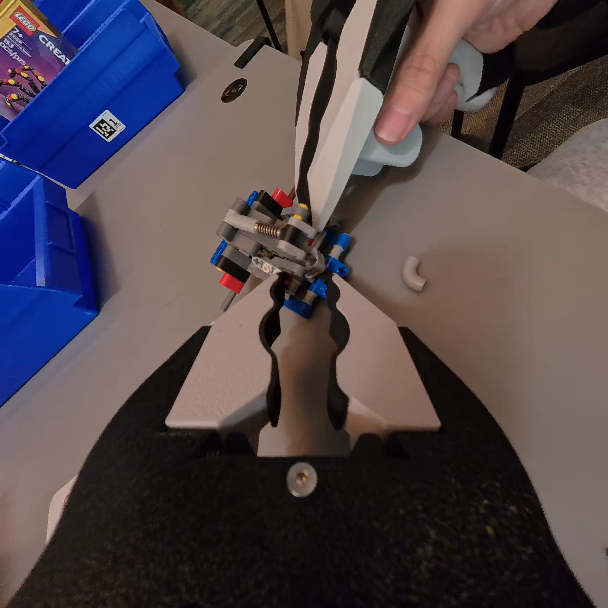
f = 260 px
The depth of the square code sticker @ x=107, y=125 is 0.403 m.
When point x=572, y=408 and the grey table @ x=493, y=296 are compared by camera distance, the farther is the grey table @ x=493, y=296.
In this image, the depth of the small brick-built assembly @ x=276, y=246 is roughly 0.132 m.
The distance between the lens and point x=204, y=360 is 0.081 m.
